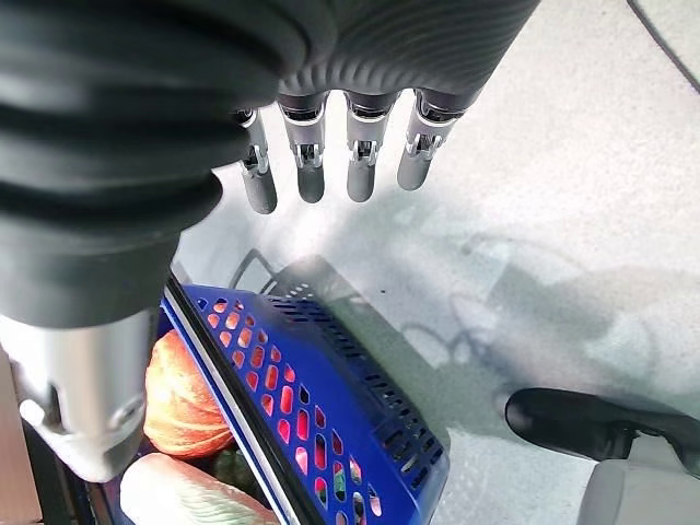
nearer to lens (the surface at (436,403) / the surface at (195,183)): The surface at (195,183).
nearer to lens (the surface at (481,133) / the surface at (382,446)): The surface at (382,446).
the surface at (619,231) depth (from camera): 45.5 cm.
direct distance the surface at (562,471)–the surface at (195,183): 59.9 cm.
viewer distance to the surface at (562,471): 47.2 cm.
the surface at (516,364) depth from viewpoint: 50.3 cm.
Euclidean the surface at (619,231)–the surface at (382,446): 41.2 cm.
